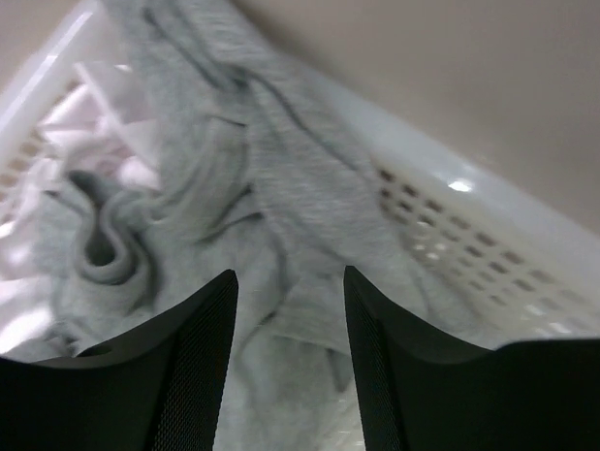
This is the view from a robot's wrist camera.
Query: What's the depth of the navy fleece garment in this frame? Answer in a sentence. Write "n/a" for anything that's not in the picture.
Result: n/a
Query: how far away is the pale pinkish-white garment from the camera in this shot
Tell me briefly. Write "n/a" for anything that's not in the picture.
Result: Approximately 19.1 cm.
